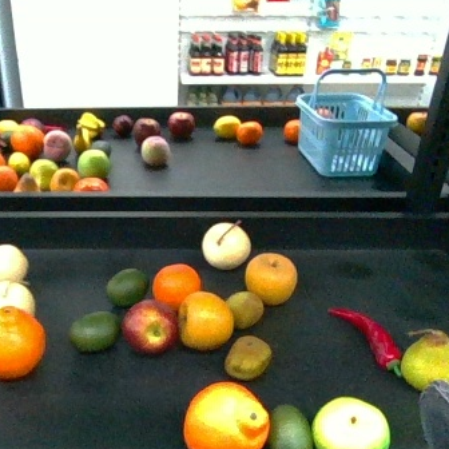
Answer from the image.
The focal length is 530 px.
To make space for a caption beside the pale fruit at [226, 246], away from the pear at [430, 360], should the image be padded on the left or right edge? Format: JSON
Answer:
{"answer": "left"}
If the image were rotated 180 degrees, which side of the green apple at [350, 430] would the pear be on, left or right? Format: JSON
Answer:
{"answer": "left"}
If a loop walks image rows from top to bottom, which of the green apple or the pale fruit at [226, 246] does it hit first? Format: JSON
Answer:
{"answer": "the pale fruit"}
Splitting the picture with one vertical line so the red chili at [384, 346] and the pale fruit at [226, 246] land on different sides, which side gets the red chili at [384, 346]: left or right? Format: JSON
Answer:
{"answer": "right"}
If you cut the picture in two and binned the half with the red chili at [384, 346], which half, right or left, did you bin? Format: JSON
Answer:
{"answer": "right"}
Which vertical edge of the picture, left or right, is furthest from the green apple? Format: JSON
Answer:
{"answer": "left"}
